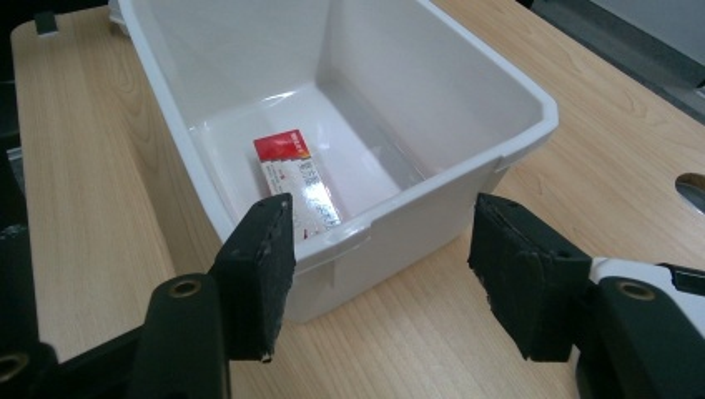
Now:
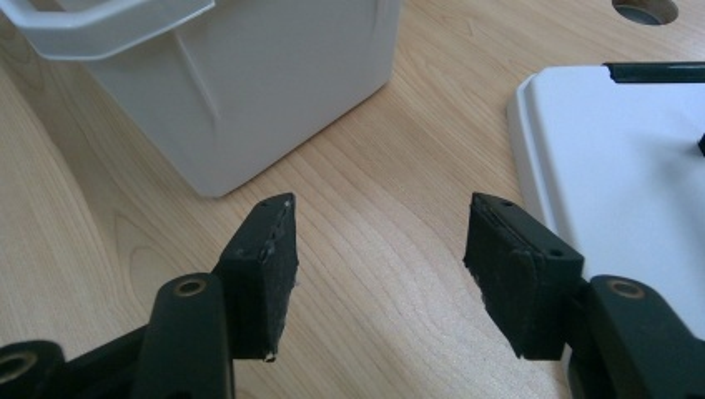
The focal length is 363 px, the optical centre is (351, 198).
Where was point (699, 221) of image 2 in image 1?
out of view
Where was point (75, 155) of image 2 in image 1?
[177, 246]
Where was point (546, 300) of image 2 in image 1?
on the gripper
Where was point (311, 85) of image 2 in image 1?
[405, 249]
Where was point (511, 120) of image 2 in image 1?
hidden
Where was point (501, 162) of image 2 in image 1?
hidden
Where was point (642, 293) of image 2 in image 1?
on the gripper
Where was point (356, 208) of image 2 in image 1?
[420, 358]
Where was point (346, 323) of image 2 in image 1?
out of view
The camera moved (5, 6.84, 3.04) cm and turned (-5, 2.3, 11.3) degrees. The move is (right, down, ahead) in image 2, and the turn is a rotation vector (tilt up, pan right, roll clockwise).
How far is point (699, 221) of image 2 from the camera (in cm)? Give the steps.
In image 1: out of view, so can't triangulate
Estimated depth ≈ 17.4 cm
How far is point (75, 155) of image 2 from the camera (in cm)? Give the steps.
In image 1: (177, 246)
Lens distortion: small
With the camera's turn undone = (177, 246) rotated by (5, -2.3, -11.3) degrees = (171, 250)
Disparity in x = 171 - 75 = 96 px
Pixels from centre = 171 - 351 = -180 px
Depth = (focal length · move right - pixels from centre · move ahead) / disparity = (363 · 5 - (-180) · 3.04) / 96 = (1815 - (-547.2)) / 96 = 2362.2 / 96 = 24.6 cm
